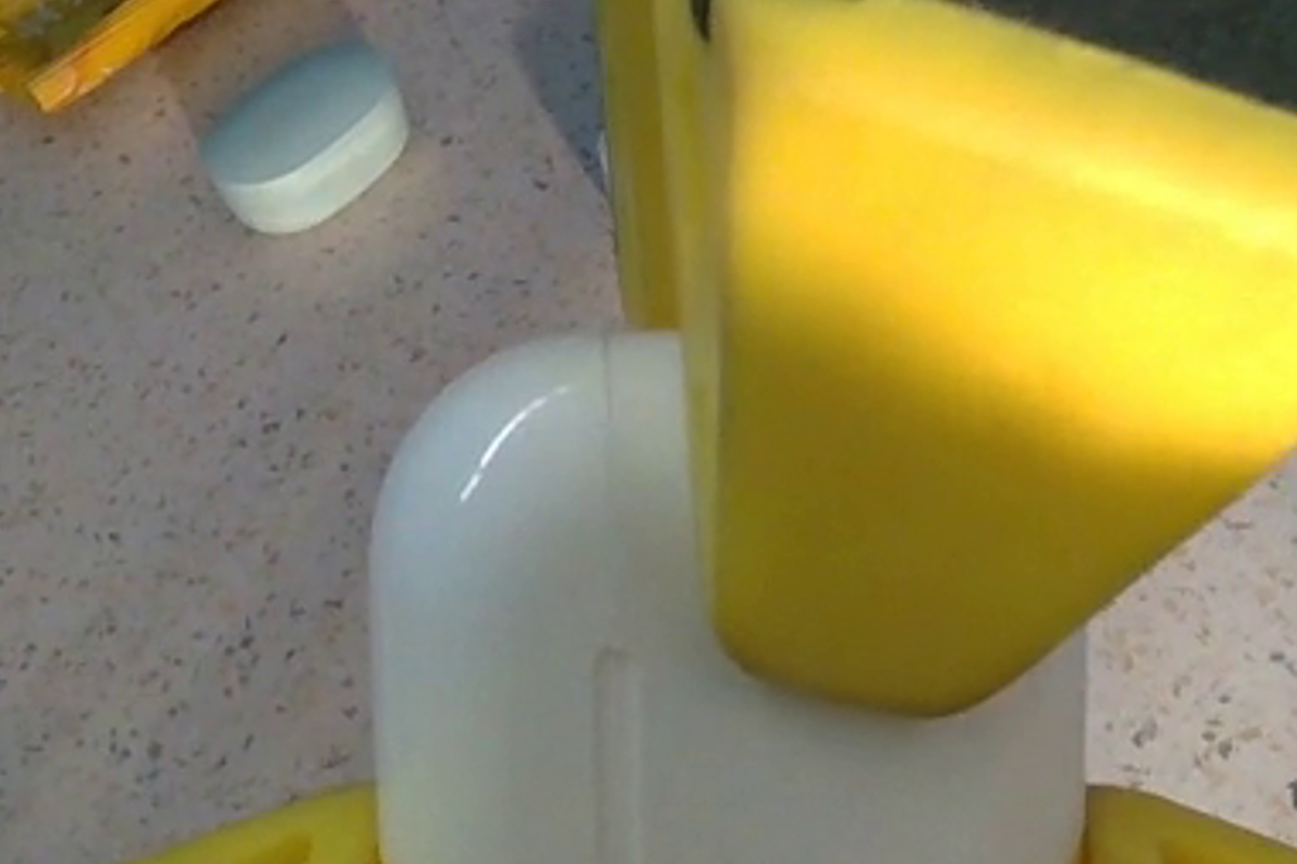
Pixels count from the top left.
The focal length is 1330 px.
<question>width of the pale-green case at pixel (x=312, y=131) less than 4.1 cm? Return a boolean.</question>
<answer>False</answer>
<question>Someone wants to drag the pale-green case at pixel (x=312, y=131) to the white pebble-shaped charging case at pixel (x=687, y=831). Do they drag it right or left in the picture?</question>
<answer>Right.</answer>
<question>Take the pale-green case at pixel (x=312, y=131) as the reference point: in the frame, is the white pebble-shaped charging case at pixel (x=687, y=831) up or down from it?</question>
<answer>Down.</answer>
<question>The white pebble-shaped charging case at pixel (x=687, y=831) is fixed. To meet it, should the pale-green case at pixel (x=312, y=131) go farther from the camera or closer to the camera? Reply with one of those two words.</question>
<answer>Closer.</answer>
